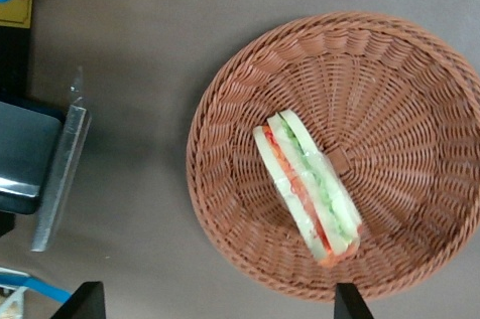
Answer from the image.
[request] Before grasping the sandwich, does the gripper need to go left?
Options: Yes | No
[reply] No
[request] In which direction and by how much should the end effector translate sideways to align with the basket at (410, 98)?
Options: right 6.7 inches | left 6.7 inches
[reply] right 6.7 inches
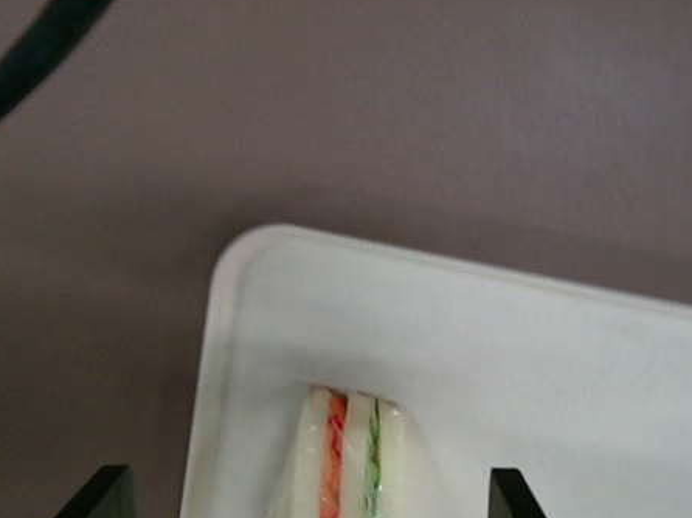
[request] Before grasping the cream tray at (605, 399), does the gripper need to go left?
Options: No | Yes
[reply] No
